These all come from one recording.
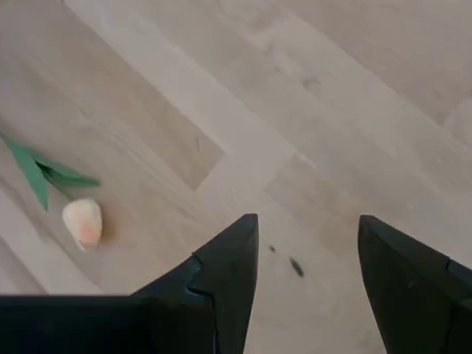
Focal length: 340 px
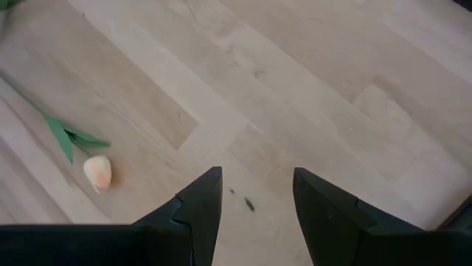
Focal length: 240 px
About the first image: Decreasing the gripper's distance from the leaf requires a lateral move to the left.
